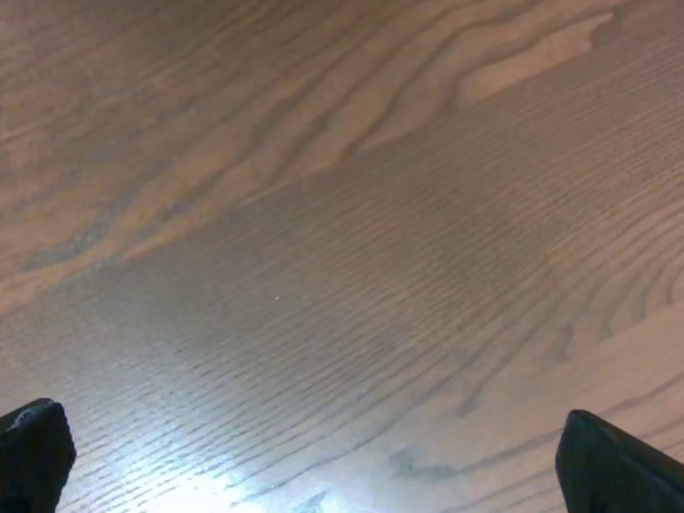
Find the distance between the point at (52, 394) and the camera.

0.275 m.

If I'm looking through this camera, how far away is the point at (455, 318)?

0.323 m.

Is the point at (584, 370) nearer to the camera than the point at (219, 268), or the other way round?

The point at (219, 268).

